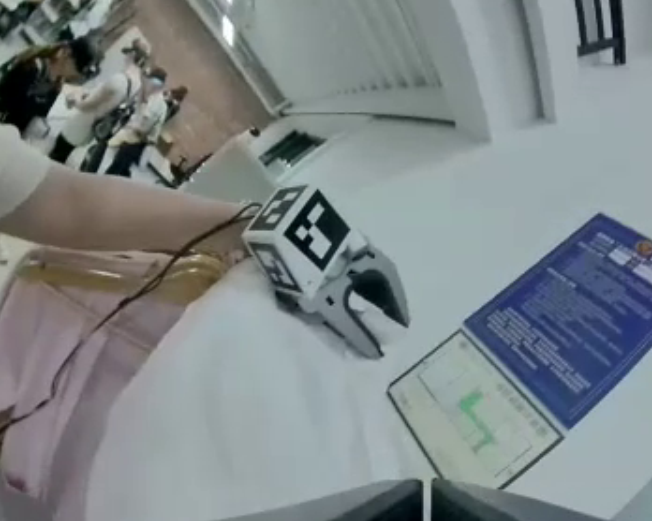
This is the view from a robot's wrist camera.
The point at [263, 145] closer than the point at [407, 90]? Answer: No.
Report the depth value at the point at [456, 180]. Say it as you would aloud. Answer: Nine hundred fifty millimetres.
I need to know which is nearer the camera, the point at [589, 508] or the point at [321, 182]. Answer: The point at [589, 508].
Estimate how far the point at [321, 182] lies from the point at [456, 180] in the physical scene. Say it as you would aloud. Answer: Nine hundred twenty-two millimetres.
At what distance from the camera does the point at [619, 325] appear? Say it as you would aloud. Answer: Three hundred nineteen millimetres.
